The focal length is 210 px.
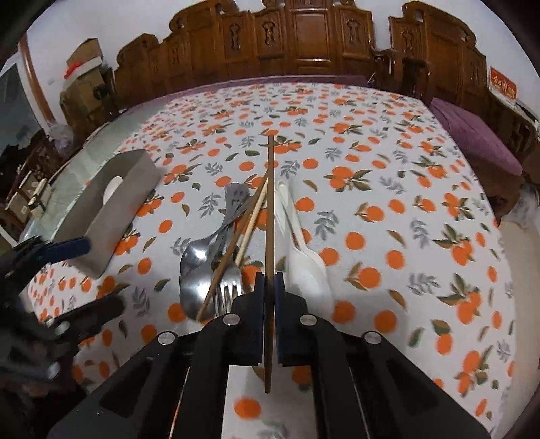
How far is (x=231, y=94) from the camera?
50.8 cm

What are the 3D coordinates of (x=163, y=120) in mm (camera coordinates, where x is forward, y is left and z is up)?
(491, 306, 313)

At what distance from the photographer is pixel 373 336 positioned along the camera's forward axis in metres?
0.065

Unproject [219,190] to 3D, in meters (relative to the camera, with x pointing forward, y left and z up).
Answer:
(0.259, 0.063, 0.048)

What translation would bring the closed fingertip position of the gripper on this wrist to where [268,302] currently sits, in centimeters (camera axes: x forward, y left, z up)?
(-1.8, 0.1, -0.5)

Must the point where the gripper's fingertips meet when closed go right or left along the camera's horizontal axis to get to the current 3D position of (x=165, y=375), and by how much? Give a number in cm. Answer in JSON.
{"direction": "left", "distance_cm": 3.4}

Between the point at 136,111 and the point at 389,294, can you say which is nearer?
the point at 389,294

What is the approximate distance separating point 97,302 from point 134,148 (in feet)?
1.536

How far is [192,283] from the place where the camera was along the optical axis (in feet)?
0.566

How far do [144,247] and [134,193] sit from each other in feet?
0.292

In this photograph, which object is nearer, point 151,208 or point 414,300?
point 414,300

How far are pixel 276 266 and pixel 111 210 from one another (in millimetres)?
223

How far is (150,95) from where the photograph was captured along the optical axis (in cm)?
124.3

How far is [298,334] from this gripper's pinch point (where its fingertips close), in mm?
56

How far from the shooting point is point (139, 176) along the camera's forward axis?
0.836ft

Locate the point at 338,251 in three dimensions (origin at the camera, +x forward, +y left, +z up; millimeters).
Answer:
(187, -65, -22)

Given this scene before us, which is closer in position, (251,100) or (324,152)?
(324,152)

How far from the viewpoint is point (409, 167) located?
0.794 feet

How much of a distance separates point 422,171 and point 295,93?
0.371 meters

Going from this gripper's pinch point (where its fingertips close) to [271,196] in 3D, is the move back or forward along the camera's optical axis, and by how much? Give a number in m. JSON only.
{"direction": "forward", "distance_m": 0.024}

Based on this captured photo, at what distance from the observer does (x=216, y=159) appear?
0.994 ft

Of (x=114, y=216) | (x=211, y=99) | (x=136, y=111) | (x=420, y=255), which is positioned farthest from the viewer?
(x=136, y=111)

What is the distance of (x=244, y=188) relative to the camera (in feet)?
0.812

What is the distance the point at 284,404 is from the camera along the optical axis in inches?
4.57

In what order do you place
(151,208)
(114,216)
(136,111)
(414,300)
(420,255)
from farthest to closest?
(136,111)
(151,208)
(114,216)
(420,255)
(414,300)

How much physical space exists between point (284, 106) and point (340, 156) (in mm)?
219

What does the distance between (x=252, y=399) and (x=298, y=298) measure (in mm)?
105
